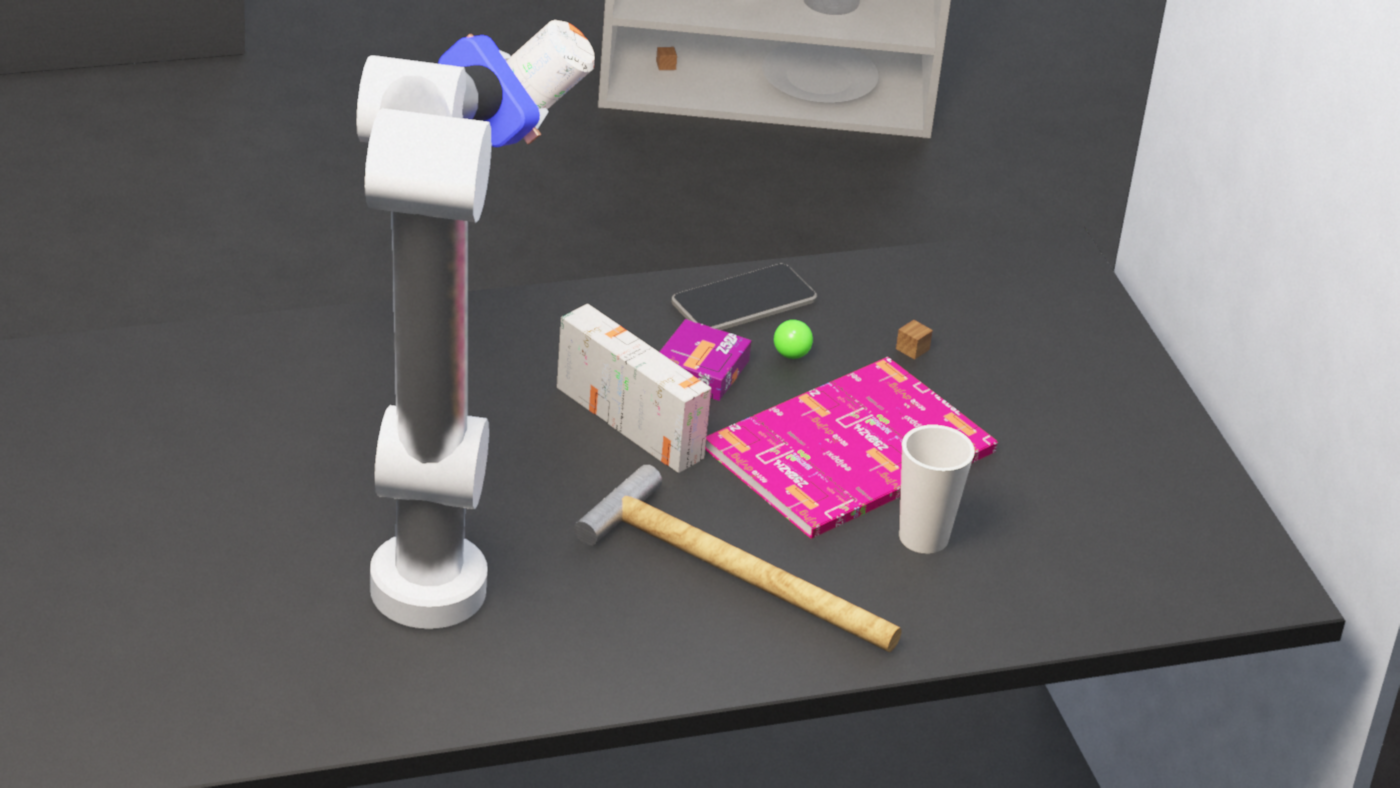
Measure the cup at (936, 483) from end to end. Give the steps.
Real size ≈ 12.3 cm
Edges: (934, 552), (938, 426)
Apparent size = sqrt((938 - 934)^2 + (552 - 426)^2) = 126 px
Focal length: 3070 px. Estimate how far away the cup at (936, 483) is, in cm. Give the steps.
Distance from the camera = focal length * real size / apparent size = 3070 * 12.3 / 126 = 299.7 cm
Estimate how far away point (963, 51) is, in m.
5.05
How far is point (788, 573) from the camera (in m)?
2.88
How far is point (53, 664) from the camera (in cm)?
273.9
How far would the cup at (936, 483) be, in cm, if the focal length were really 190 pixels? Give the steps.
Distance from the camera = focal length * real size / apparent size = 190 * 12.3 / 126 = 18.5 cm
